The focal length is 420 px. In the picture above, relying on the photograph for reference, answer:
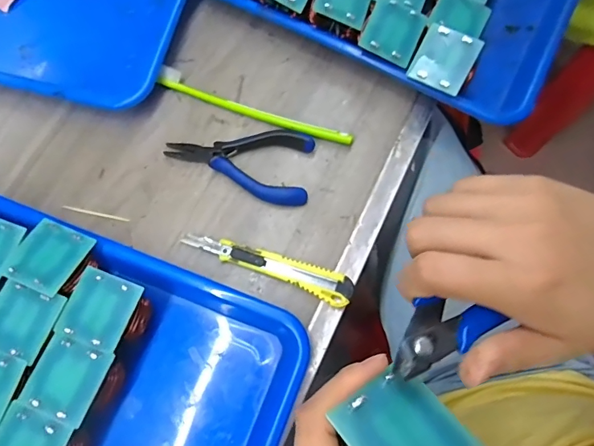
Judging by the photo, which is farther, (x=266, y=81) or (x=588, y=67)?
(x=588, y=67)

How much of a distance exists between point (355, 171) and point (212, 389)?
0.21 meters

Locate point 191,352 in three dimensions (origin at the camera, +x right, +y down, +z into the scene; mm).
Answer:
(-80, 98, 326)

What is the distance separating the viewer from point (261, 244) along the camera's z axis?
1.131 feet

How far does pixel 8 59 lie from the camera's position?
39.1 centimetres

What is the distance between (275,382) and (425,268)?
0.606ft

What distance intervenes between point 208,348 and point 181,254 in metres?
0.08

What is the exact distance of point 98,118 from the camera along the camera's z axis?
15.06 inches

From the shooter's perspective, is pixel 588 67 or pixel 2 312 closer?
pixel 2 312

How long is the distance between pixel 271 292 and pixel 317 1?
0.25 meters

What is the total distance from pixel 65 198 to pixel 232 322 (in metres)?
0.18

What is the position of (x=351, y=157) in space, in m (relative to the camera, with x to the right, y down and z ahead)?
(0.048, -0.058, 0.366)

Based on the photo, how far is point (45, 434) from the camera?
271mm

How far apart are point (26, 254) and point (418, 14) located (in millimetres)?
352

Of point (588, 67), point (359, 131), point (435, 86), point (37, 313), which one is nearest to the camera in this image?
point (37, 313)

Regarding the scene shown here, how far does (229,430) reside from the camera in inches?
12.14

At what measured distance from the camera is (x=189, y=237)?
347mm

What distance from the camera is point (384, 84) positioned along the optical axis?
0.38 meters

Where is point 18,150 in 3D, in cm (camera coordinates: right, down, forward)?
(-24.8, -6.5, 37.8)

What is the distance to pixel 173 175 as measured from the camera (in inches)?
14.37

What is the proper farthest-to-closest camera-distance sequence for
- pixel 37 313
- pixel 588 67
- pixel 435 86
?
pixel 588 67 > pixel 435 86 > pixel 37 313

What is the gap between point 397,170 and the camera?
1.178 feet

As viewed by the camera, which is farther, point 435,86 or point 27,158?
point 27,158
